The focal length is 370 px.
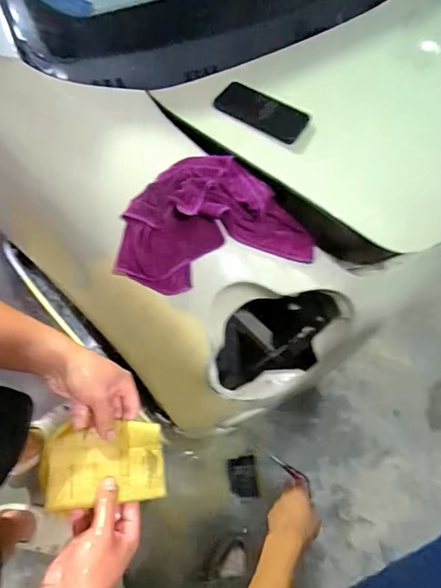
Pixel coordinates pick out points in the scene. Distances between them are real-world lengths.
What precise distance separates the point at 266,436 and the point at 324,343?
0.641 m

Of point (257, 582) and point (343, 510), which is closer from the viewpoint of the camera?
point (257, 582)

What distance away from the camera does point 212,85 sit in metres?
0.680

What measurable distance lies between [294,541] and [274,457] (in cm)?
74.1

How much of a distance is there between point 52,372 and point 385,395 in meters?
1.303

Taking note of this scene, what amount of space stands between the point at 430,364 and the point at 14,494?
1.521m

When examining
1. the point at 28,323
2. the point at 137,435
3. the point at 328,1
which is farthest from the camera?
the point at 328,1

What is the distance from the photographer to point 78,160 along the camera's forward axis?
626 millimetres

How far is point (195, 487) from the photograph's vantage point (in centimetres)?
120.9

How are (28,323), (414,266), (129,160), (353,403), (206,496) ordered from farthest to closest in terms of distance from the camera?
1. (353,403)
2. (206,496)
3. (414,266)
4. (129,160)
5. (28,323)

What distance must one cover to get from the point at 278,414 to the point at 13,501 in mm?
848

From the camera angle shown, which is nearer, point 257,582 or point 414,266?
point 257,582

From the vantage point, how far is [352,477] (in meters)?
1.273

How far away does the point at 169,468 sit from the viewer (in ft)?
4.031

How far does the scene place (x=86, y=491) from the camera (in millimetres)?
450

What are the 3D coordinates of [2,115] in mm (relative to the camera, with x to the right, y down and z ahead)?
(-339, -278, 582)

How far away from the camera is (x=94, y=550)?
15.79 inches

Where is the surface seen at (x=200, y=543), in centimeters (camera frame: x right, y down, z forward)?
(-5.7, 72.4, 108.6)

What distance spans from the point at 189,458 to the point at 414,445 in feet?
2.633

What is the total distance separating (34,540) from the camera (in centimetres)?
102.6

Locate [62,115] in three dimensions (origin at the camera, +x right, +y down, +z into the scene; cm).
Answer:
(-25.0, -28.1, 59.0)

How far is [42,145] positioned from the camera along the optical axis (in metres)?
0.600

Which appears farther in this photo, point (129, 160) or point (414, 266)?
point (414, 266)
